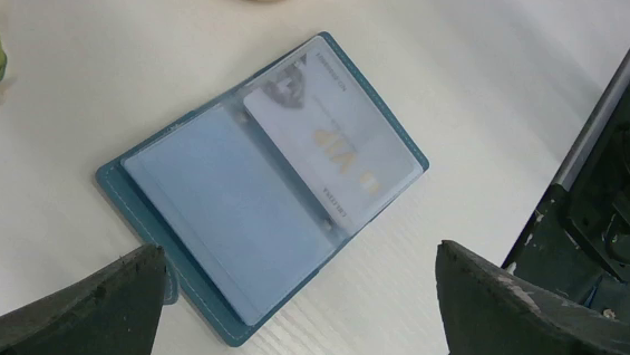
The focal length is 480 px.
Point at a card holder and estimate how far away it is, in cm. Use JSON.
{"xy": [265, 186], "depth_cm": 24.2}
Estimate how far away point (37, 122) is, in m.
0.216
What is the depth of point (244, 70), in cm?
26.4
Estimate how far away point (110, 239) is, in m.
0.216
